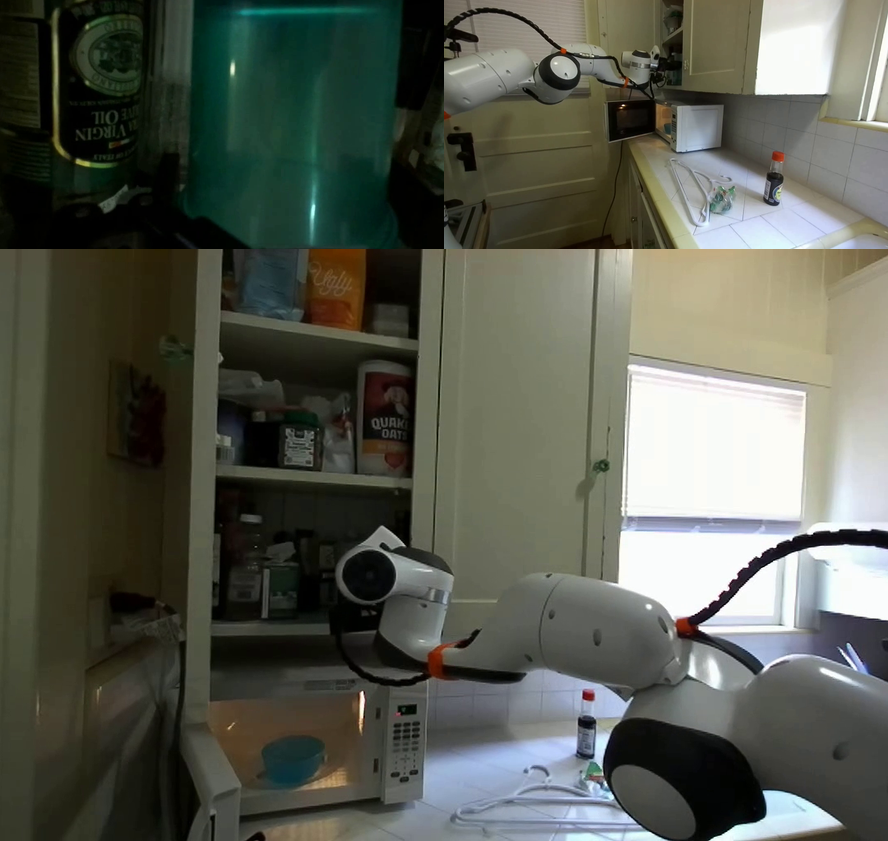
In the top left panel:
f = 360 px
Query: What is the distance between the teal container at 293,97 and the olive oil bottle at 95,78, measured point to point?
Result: 0.08 m
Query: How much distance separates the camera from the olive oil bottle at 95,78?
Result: 0.15 m
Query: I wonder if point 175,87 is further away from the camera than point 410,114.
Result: no
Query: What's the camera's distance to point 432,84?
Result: 0.24 m
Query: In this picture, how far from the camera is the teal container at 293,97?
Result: 0.14 m
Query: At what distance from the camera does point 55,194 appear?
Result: 0.16 m
